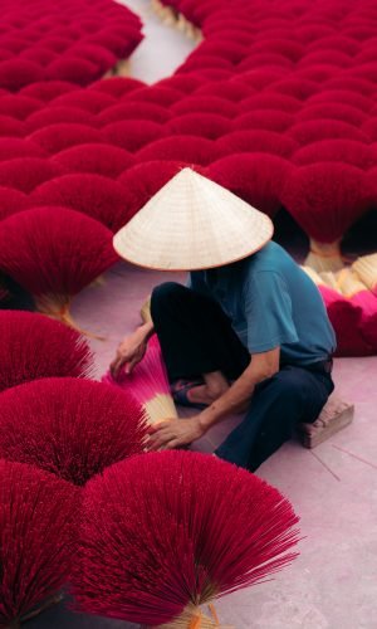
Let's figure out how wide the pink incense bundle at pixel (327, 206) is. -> About 0.36 metres
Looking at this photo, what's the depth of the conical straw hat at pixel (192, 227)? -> About 2.90 metres
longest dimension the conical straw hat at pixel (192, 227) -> About 0.39 metres
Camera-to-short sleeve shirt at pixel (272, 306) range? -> About 2.85 metres
